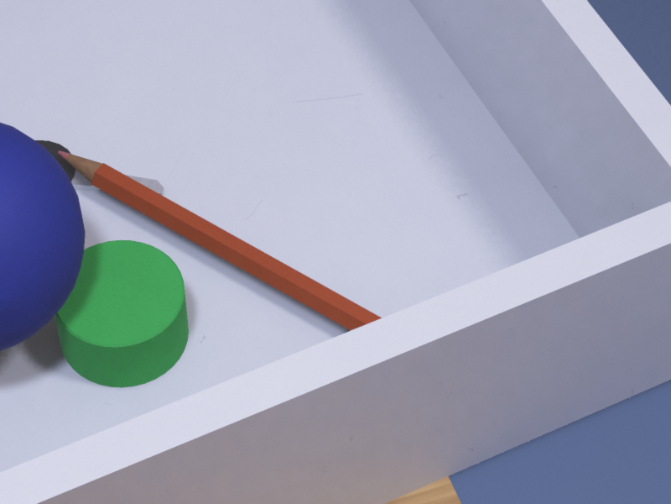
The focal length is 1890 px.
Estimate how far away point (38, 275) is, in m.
0.518
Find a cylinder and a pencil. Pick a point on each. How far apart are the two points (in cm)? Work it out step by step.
Cylinder: at (124, 315), depth ≈ 55.4 cm
Pencil: at (223, 244), depth ≈ 58.4 cm
Difference in the image plane ≈ 3.4 cm
Depth difference = 58.4 − 55.4 = 3.0 cm
Straight-line distance = √(difference in the image plane² + depth difference²) = √(3.4² + 3.0²) = 4.5 cm
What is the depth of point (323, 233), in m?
0.601
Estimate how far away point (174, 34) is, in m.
0.652
